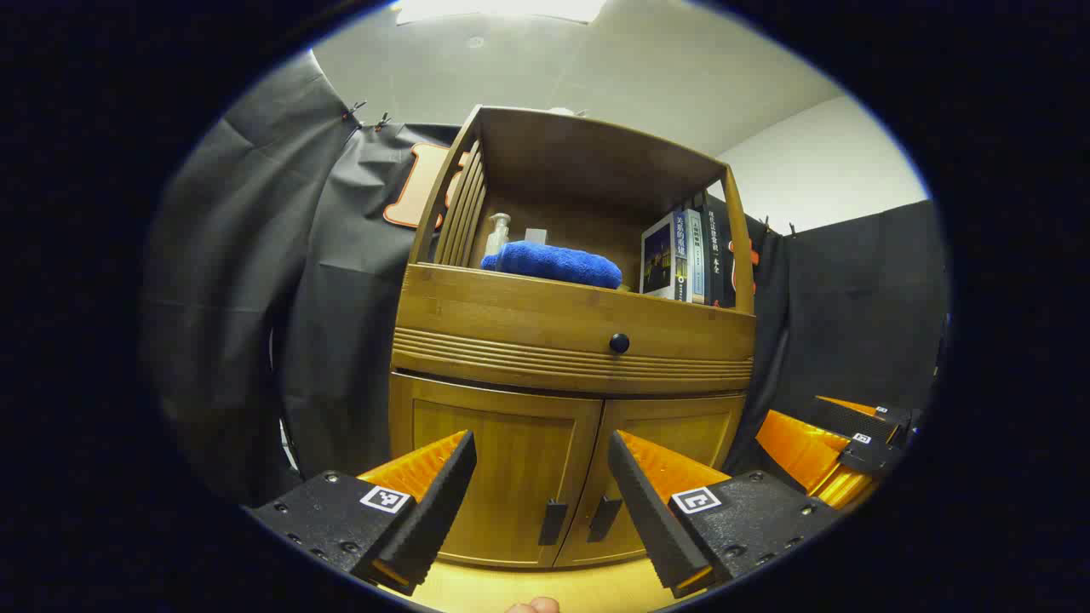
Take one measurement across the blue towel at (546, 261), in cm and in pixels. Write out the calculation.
Actual span ≈ 16.7 cm
Edges: (497, 254), (620, 273)
Span in the image = √((620 - 497)² + (273 - 254)²) = 124 px
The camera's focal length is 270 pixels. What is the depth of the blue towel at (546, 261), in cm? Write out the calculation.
Depth = focal length · actual span / span in the image = 270 · 16.7 / 124 = 36.4 cm
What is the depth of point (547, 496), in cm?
30.1
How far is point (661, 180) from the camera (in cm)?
55.8
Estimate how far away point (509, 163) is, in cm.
60.4
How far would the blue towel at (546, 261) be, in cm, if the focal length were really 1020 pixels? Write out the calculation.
Depth = focal length · actual span / span in the image = 1020 · 16.7 / 124 = 137.4 cm
